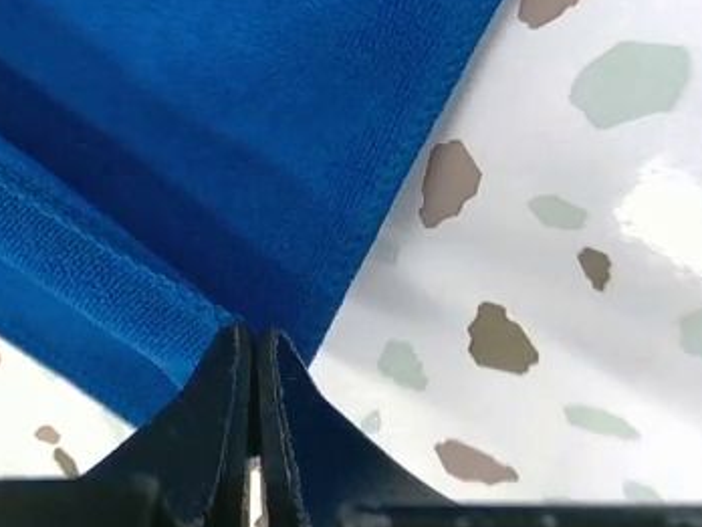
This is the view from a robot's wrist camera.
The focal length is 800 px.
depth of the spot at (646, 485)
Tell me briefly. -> Maybe 19.6 centimeters.
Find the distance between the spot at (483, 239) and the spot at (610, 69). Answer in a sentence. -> My estimate is 4.4 centimeters.
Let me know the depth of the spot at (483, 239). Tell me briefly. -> 17.7 centimeters.
